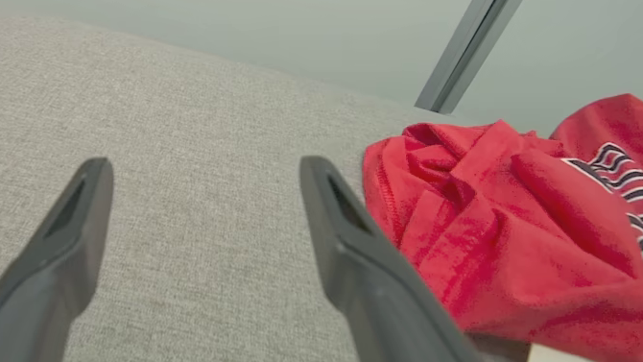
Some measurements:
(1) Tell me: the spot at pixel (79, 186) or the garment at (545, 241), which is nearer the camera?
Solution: spot at pixel (79, 186)
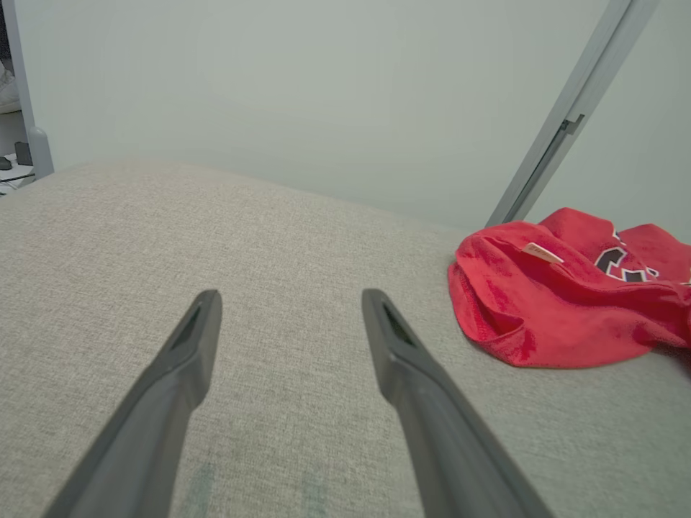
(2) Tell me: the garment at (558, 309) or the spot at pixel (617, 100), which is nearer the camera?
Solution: garment at (558, 309)
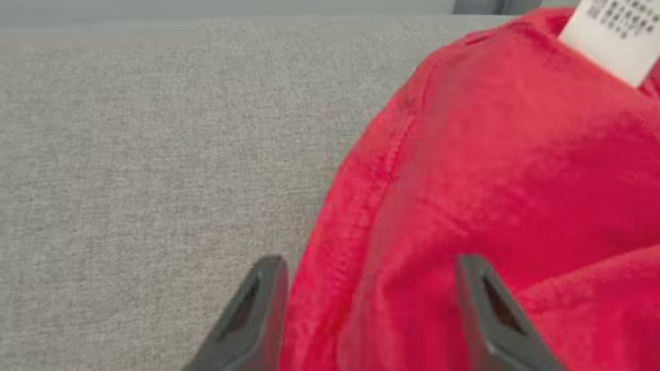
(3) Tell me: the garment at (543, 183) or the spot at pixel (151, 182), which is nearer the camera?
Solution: garment at (543, 183)
